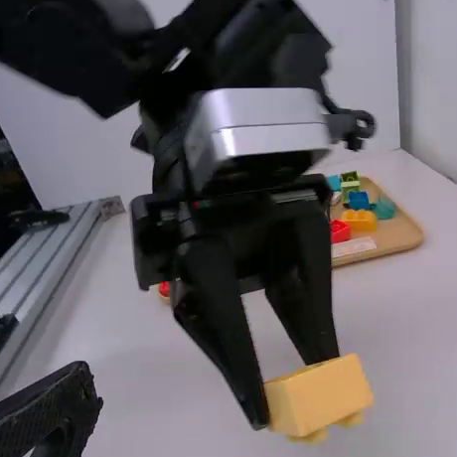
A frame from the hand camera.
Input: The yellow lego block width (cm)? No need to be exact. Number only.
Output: 2
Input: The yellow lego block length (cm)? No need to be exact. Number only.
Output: 4
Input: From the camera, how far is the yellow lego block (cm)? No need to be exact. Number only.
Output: 14
